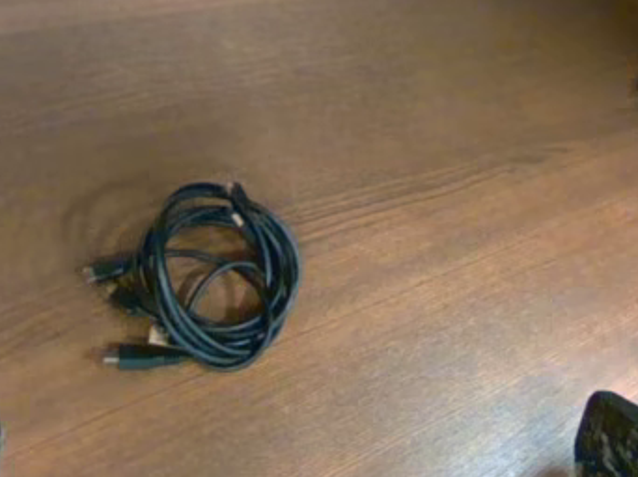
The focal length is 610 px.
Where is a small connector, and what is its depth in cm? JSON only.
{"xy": [135, 356], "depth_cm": 41.4}
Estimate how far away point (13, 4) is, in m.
0.54
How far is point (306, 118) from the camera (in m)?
0.58
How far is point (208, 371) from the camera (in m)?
0.43
